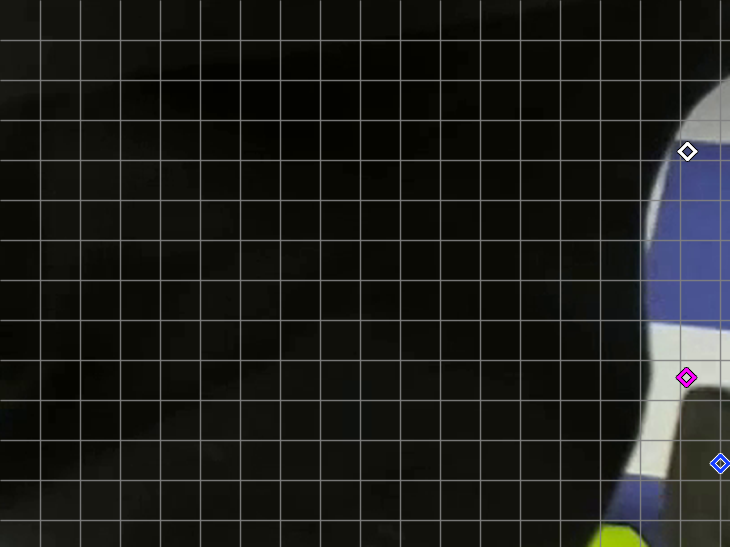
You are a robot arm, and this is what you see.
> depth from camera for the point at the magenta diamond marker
11.3 inches
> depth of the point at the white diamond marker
10.0 inches
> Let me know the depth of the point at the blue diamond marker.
6.4 inches
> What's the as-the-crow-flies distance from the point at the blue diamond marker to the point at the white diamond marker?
4.0 inches
